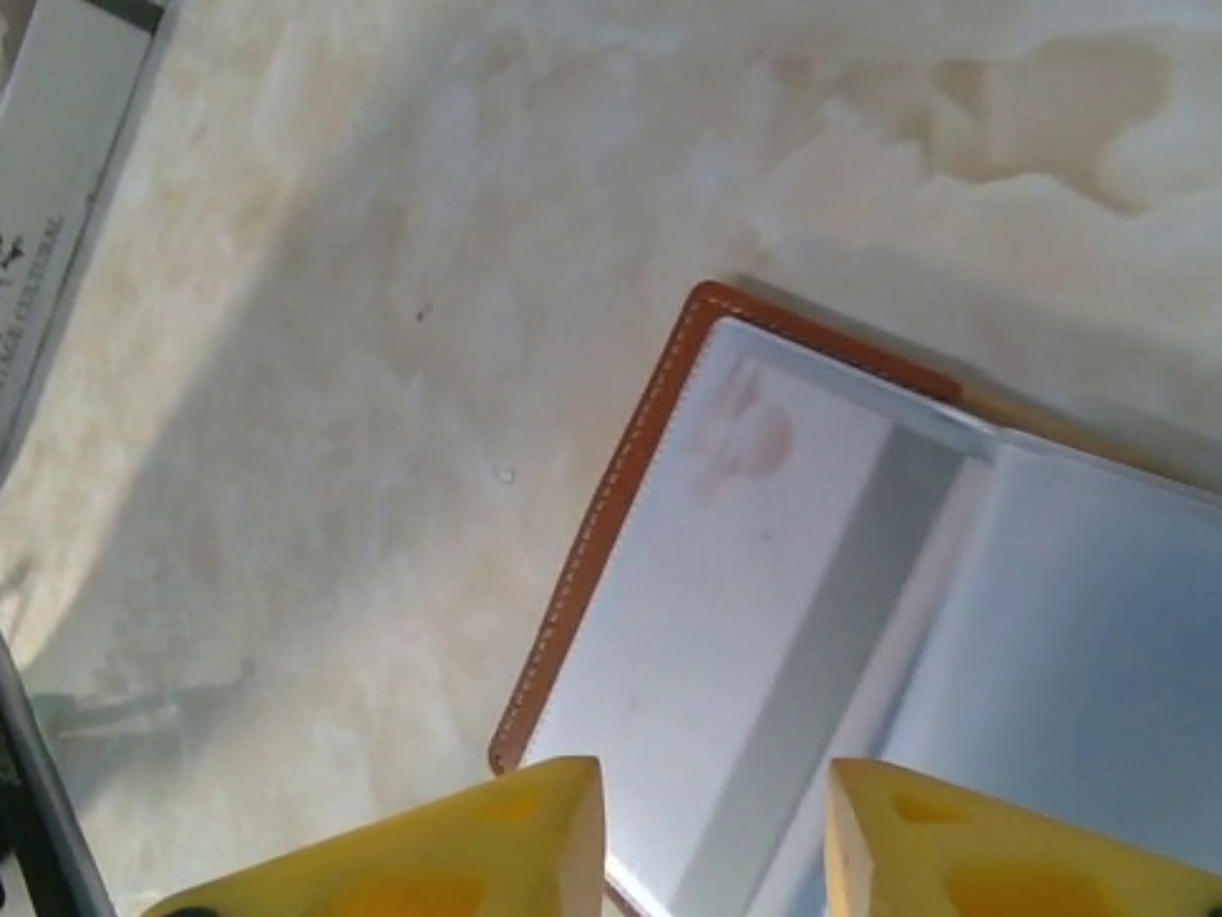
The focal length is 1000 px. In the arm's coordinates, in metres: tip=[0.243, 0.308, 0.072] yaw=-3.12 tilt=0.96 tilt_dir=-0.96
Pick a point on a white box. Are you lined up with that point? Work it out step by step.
White box: pixel (21, 197)
Where the gripper would land if lowered straight down: (986, 784)
Error right in the image ≈ -0.370 m
Error up in the image ≈ 0.212 m
Image right, in the arm's axes = (cos(yaw), sin(yaw)) = (cos(-3.12), sin(-3.12)) = (-1.000, -0.022)
Image up, in the arm's axes = (-sin(yaw), cos(yaw)) = (0.022, -1.000)
Move = error right · image right + error up · image up = -0.370 · (-1.000, -0.022) + 0.212 · (0.022, -1.000) = (0.375, -0.204) m
Target = tip + move = (0.243, 0.308) + (0.375, -0.204) = (0.618, 0.104) m
Length of the move = √(0.375² + (-0.204)²) = 0.427 m
Lined up (within 0.02 m)? 0.427 ≥ 0.02, so no
